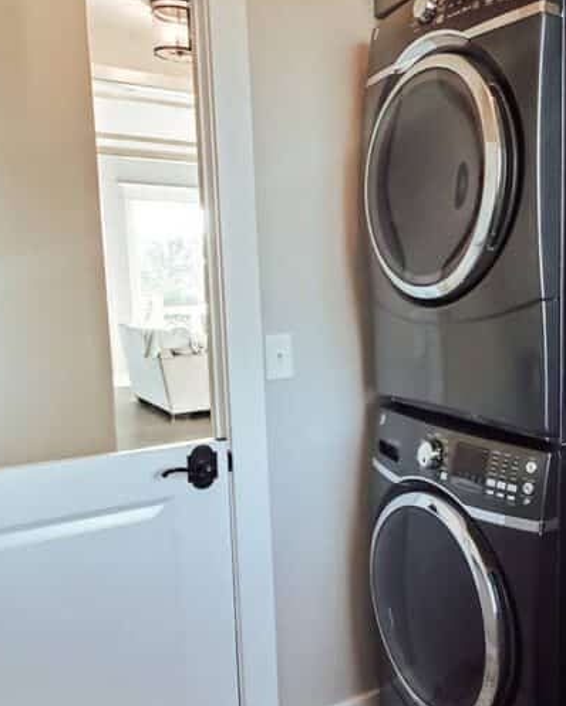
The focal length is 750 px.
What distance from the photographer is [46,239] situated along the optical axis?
2.17 meters

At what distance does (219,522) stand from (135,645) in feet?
1.16

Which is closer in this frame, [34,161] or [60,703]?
[60,703]

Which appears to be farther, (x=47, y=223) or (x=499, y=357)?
(x=47, y=223)

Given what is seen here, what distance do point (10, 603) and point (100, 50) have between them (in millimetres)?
1380

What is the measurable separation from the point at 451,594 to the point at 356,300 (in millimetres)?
816

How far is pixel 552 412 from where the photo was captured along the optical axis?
1.33m

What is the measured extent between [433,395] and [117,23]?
4.19 ft

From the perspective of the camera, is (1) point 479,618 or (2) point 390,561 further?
(2) point 390,561

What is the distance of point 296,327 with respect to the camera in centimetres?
192

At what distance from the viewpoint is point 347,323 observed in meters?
1.99

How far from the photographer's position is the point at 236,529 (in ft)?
6.11

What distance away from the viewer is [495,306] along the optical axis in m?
1.42

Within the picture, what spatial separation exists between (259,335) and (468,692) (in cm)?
96

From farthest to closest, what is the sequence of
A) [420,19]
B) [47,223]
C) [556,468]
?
1. [47,223]
2. [420,19]
3. [556,468]

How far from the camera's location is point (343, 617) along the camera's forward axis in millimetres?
2024

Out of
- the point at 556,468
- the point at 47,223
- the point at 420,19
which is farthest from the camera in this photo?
the point at 47,223

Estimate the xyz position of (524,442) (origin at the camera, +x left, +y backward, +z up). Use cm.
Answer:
(-47, -142, -18)

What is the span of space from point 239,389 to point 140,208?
541mm

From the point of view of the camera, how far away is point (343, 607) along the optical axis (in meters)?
2.02

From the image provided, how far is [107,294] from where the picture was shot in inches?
81.8

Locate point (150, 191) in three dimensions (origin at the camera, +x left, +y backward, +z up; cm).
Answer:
(32, -199, 40)

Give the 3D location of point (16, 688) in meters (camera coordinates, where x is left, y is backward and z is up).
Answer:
(0.59, -1.66, -0.75)
